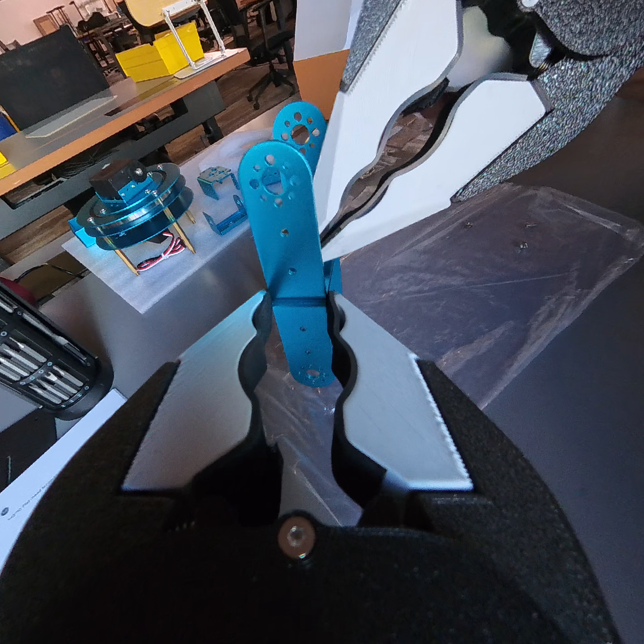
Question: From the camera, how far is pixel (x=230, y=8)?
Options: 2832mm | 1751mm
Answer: 2832mm

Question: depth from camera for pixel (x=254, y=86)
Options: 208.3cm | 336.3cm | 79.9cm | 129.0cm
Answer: 336.3cm

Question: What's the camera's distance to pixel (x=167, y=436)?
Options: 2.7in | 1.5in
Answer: 2.7in

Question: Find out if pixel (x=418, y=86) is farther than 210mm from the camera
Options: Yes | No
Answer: No

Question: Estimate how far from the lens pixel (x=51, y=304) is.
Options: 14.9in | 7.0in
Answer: 14.9in

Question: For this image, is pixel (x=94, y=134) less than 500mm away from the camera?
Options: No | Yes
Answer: No

